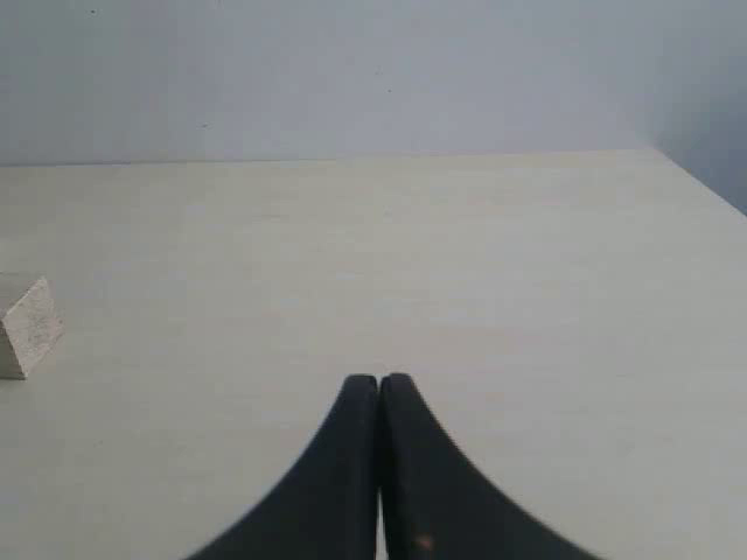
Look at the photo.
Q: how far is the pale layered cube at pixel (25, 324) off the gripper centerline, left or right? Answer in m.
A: Probably 0.224m left.
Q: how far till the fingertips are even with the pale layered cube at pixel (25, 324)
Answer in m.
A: 0.240m forward.
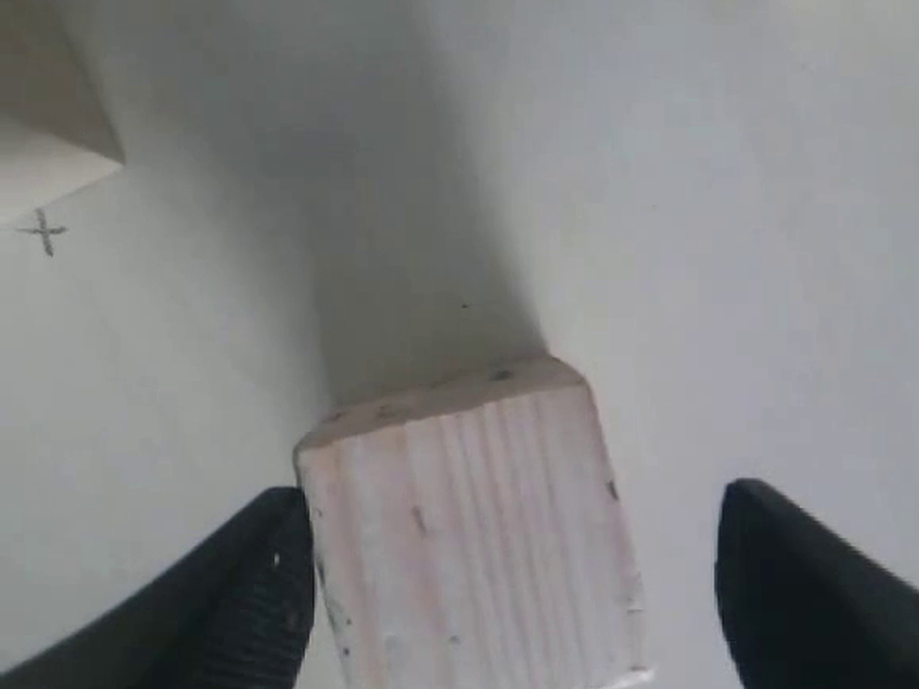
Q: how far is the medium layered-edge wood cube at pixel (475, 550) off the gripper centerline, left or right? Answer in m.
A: Probably 0.006m left.
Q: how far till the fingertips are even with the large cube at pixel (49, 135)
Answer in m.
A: 0.034m forward.
